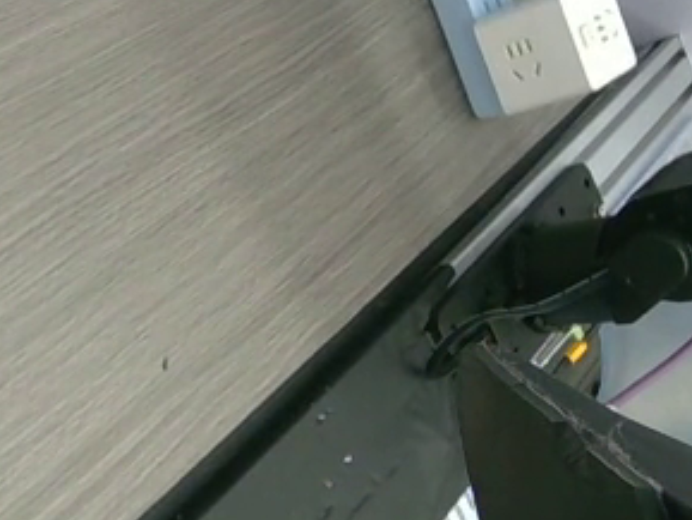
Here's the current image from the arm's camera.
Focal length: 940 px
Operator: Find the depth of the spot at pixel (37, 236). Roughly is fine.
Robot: About 38 cm
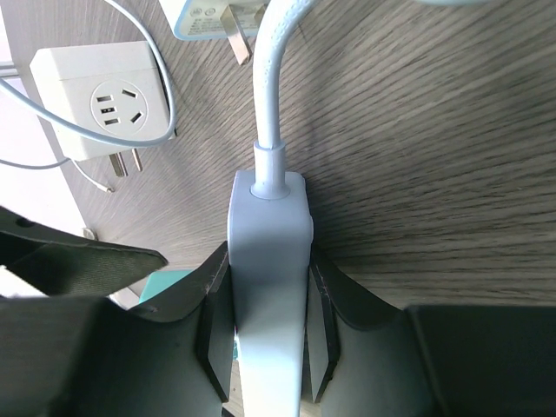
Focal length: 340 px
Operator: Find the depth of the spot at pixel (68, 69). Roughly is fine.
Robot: About 17 cm
